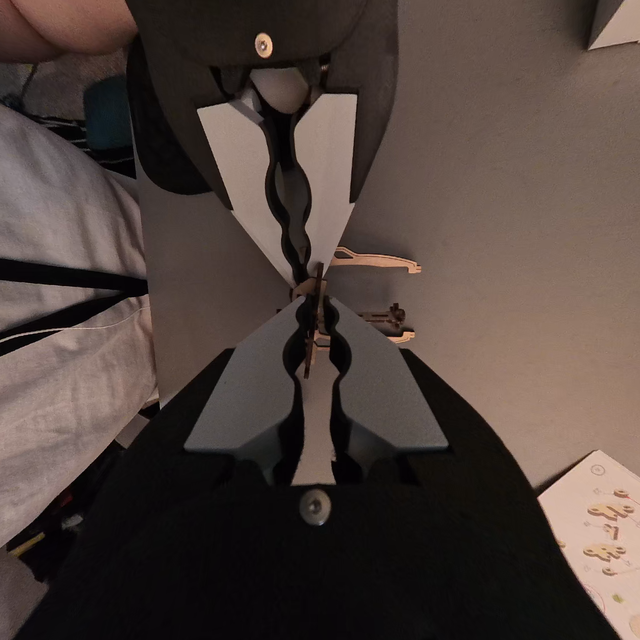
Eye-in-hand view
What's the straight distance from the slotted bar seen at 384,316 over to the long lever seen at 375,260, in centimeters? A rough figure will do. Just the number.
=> 4
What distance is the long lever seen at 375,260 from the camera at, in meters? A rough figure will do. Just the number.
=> 0.18
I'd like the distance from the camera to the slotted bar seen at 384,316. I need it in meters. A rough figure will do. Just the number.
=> 0.17
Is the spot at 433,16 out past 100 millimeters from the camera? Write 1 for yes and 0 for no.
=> 1
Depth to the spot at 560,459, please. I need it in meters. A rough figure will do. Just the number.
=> 0.17
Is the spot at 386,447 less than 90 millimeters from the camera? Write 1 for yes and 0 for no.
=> 1
